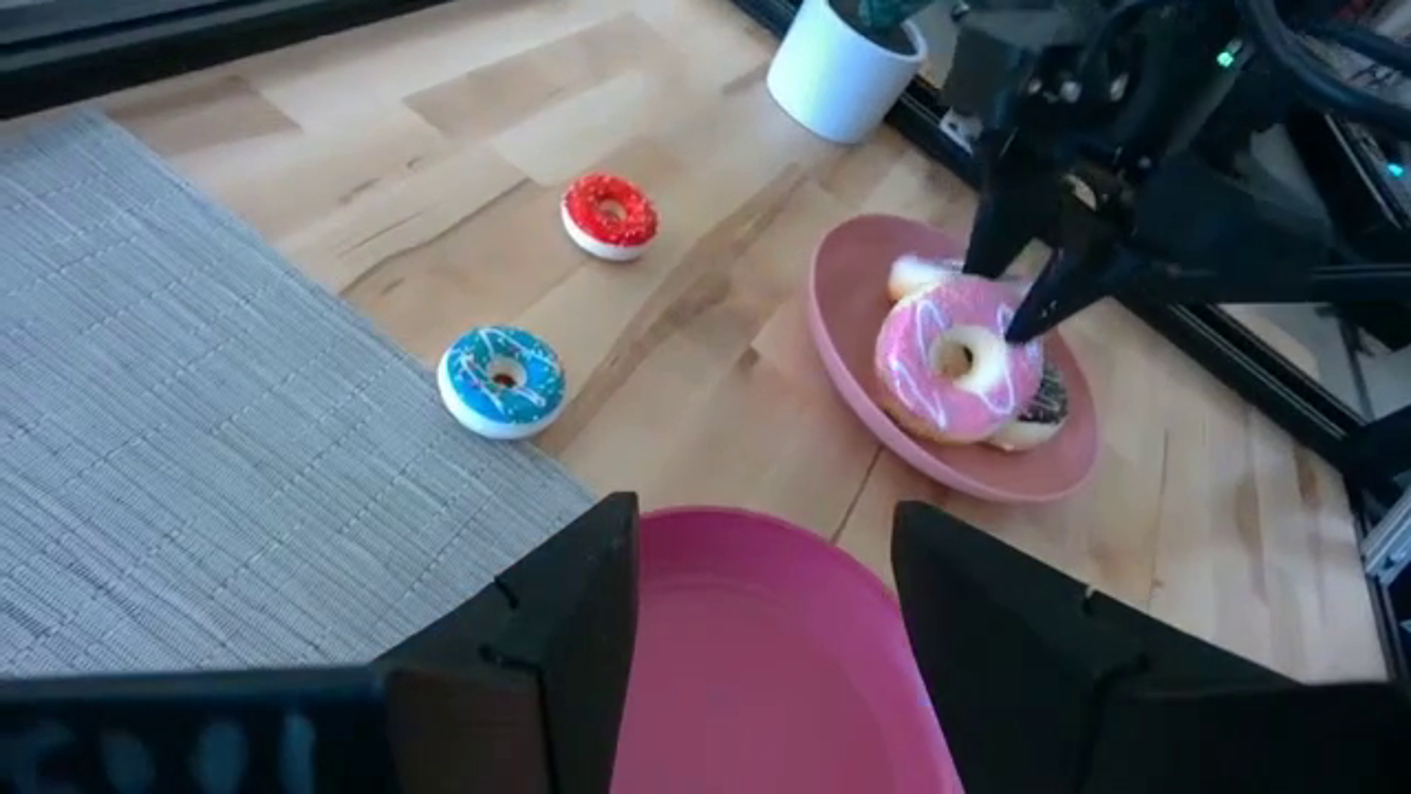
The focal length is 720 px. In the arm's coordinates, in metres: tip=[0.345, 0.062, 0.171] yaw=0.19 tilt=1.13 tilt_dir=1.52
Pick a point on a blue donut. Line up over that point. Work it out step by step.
Blue donut: pixel (501, 371)
Where the gripper would land: (515, 787)
Gap right in the picture ≈ -0.038 m
Gap up in the picture ≈ 0.143 m
Picture right, in the arm's axes = (cos(yaw), sin(yaw)) = (cos(0.19), sin(0.19)) = (0.982, 0.189)
Picture up, in the arm's axes = (-sin(yaw), cos(yaw)) = (-0.189, 0.982)
Move = gap right · picture right + gap up · picture up = -0.038 · (0.982, 0.189) + 0.143 · (-0.189, 0.982) = (-0.064, 0.133) m
Target = tip + move = (0.345, 0.062) + (-0.064, 0.133) = (0.281, 0.195) m
Distance to move = √((-0.064)² + 0.133²) = 0.148 m
Lined up already (within 0.02 m)? 0.148 ≥ 0.02, so no
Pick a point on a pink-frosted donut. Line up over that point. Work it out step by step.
Pink-frosted donut: pixel (949, 320)
Where the gripper would land: (515, 787)
Gap right in the picture ≈ 0.161 m
Gap up in the picture ≈ 0.211 m
Picture right, in the arm's axes = (cos(yaw), sin(yaw)) = (cos(0.19), sin(0.19)) = (0.982, 0.189)
Picture up, in the arm's axes = (-sin(yaw), cos(yaw)) = (-0.189, 0.982)
Move = gap right · picture right + gap up · picture up = 0.161 · (0.982, 0.189) + 0.211 · (-0.189, 0.982) = (0.118, 0.238) m
Target = tip + move = (0.345, 0.062) + (0.118, 0.238) = (0.463, 0.300) m
Distance to move = √(0.118² + 0.238²) = 0.266 m
Lined up already (within 0.02 m)? 0.266 ≥ 0.02, so no
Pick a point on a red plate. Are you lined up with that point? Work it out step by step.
Red plate: pixel (1037, 475)
Where the gripper would land: (515, 787)
Gap right in the picture ≈ 0.243 m
Gap up in the picture ≈ 0.168 m
Picture right, in the arm's axes = (cos(yaw), sin(yaw)) = (cos(0.19), sin(0.19)) = (0.982, 0.189)
Picture up, in the arm's axes = (-sin(yaw), cos(yaw)) = (-0.189, 0.982)
Move = gap right · picture right + gap up · picture up = 0.243 · (0.982, 0.189) + 0.168 · (-0.189, 0.982) = (0.207, 0.211) m
Target = tip + move = (0.345, 0.062) + (0.207, 0.211) = (0.552, 0.273) m
Distance to move = √(0.207² + 0.211²) = 0.296 m
Lined up (within 0.02 m)? 0.296 ≥ 0.02, so no
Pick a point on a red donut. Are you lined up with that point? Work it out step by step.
Red donut: pixel (609, 212)
Where the gripper would land: (515, 787)
Gap right in the picture ≈ -0.006 m (as if seen from straight overhead; perspective puts the point's pixel right of the landing spot)
Gap up in the picture ≈ 0.267 m
Picture right, in the arm's axes = (cos(yaw), sin(yaw)) = (cos(0.19), sin(0.19)) = (0.982, 0.189)
Picture up, in the arm's axes = (-sin(yaw), cos(yaw)) = (-0.189, 0.982)
Move = gap right · picture right + gap up · picture up = -0.006 · (0.982, 0.189) + 0.267 · (-0.189, 0.982) = (-0.056, 0.261) m
Target = tip + move = (0.345, 0.062) + (-0.056, 0.261) = (0.289, 0.323) m
Distance to move = √((-0.056)² + 0.261²) = 0.267 m
Lined up (within 0.02 m)? 0.267 ≥ 0.02, so no
